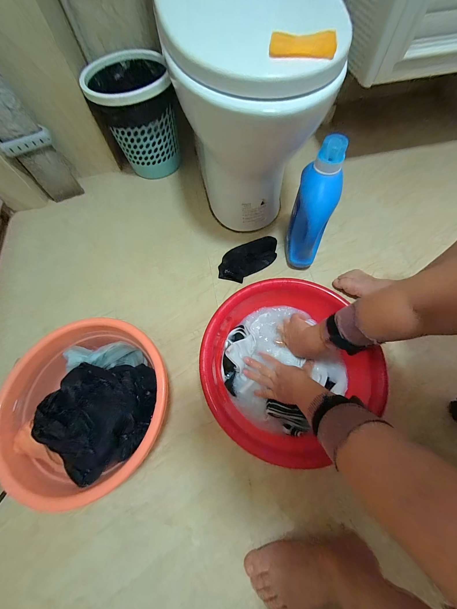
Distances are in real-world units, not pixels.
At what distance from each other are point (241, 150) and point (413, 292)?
42.6cm

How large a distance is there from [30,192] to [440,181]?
1.407 meters

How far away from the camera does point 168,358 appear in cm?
58.5

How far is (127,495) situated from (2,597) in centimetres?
22.1

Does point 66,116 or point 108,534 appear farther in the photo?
point 66,116

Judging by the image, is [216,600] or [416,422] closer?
[216,600]

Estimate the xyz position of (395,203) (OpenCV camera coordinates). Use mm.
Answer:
(563, -341, 755)

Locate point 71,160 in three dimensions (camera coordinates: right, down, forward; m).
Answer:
(-0.530, -0.488, 0.757)

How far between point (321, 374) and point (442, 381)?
0.295m

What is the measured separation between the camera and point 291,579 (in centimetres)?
39.6

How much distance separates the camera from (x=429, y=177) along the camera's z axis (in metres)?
0.779

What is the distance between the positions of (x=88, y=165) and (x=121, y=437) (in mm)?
887

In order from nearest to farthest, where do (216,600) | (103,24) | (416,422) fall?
(216,600)
(416,422)
(103,24)

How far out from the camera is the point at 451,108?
0.735 m

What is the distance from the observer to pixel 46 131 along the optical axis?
0.665 metres

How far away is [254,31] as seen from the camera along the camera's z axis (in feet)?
2.287

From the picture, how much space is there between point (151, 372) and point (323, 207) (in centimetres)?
56.6

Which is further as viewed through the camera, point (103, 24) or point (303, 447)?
point (103, 24)

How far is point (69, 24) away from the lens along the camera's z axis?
25.47 inches

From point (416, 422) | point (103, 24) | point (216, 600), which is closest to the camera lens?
point (216, 600)

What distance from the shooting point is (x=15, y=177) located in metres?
0.721

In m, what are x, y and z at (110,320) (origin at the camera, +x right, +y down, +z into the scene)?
(-0.274, 0.037, 0.518)

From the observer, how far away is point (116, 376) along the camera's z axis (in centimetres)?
47.9
